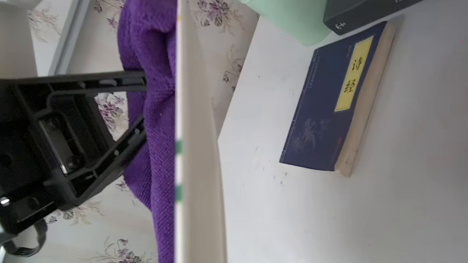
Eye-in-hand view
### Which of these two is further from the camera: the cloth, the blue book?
the blue book

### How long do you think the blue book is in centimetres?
about 18.7 cm

